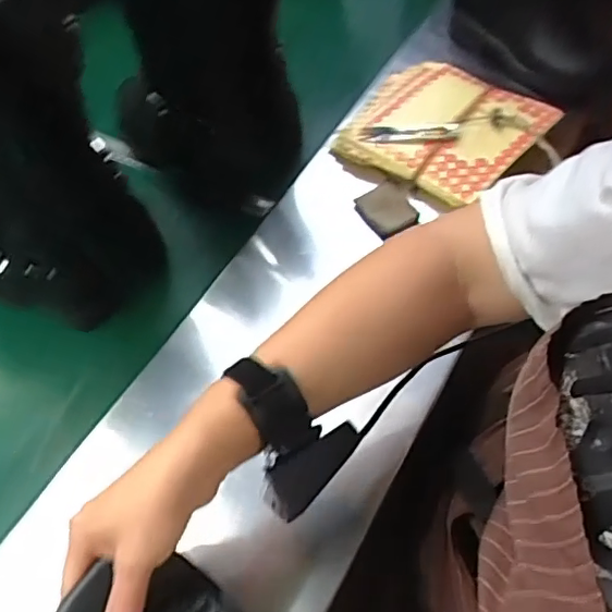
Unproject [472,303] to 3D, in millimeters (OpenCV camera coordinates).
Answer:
(111, -2, 422)

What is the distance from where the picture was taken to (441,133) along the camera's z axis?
2.261 feet

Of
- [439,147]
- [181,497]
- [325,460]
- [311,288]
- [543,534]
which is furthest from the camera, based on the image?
[311,288]

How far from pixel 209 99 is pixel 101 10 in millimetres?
165

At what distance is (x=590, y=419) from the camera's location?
0.30 meters

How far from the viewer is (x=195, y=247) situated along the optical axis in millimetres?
706

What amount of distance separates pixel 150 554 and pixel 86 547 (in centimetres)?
4.3

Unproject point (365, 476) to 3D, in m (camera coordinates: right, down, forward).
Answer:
(0.049, 0.140, 0.519)

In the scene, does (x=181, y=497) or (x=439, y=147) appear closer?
(x=181, y=497)

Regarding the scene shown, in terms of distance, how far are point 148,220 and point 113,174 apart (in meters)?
0.07

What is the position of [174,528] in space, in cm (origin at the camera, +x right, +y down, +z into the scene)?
(-7.6, 13.0, 36.7)

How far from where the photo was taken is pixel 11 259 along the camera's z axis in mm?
562

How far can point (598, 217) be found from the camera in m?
0.33

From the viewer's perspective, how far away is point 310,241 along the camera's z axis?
839 mm

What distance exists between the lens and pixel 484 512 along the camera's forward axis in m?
0.49

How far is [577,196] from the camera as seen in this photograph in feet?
1.12

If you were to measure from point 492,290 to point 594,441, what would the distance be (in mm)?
145

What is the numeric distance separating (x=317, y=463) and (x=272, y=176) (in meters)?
0.54

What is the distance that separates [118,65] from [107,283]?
344mm

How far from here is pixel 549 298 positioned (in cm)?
37.7

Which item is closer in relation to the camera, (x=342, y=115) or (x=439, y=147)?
(x=439, y=147)

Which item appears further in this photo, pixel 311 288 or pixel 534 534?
pixel 311 288

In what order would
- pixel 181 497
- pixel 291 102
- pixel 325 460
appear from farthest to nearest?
1. pixel 291 102
2. pixel 325 460
3. pixel 181 497
